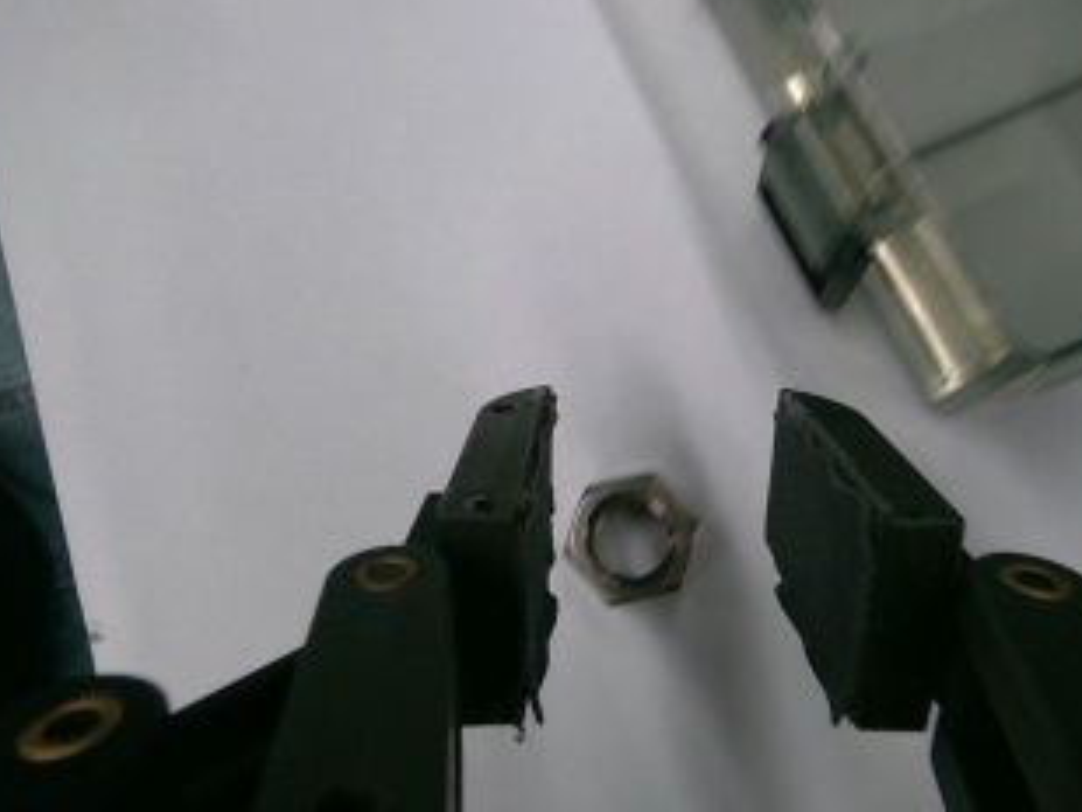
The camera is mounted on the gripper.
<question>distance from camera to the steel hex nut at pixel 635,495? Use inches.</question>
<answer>5.1in</answer>
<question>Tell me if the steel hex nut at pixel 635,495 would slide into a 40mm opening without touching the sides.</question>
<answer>yep</answer>
